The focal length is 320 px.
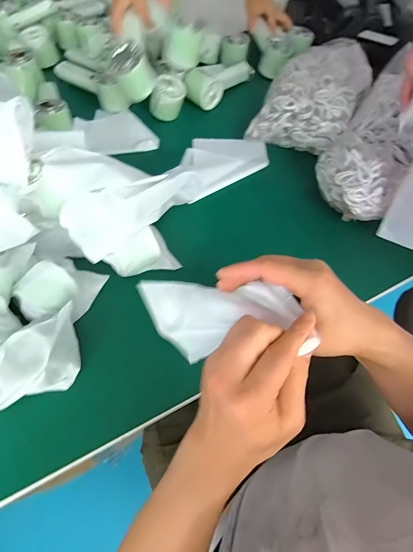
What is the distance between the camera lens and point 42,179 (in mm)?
420

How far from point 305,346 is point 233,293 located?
10.6 cm

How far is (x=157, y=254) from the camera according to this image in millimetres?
484

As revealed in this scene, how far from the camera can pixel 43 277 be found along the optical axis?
435 millimetres

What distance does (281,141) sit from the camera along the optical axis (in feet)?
2.190

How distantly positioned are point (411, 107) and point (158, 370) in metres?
0.567

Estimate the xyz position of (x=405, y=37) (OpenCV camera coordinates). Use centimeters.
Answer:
(47.9, -57.2, 78.1)

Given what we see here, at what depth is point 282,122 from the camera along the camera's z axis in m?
0.634

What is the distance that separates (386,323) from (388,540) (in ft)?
0.560

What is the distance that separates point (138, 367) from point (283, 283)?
34.6 centimetres

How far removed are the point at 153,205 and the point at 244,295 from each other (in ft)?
0.724

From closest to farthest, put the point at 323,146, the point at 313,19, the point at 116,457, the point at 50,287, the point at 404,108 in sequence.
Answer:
1. the point at 50,287
2. the point at 404,108
3. the point at 323,146
4. the point at 313,19
5. the point at 116,457

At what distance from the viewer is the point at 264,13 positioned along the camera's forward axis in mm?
829

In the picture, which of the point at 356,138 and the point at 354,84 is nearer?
the point at 356,138

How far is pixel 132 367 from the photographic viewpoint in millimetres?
548

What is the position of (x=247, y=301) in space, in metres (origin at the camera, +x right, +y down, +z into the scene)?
(0.041, 0.026, 0.325)

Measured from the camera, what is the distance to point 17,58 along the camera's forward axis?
28.09 inches

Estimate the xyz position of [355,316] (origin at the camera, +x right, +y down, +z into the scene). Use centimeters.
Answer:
(13.5, 3.6, 29.5)

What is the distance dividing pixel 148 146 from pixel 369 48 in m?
0.630

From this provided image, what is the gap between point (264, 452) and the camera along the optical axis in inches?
9.61

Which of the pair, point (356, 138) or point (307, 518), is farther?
point (356, 138)

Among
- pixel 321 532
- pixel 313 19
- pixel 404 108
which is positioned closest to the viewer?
pixel 321 532
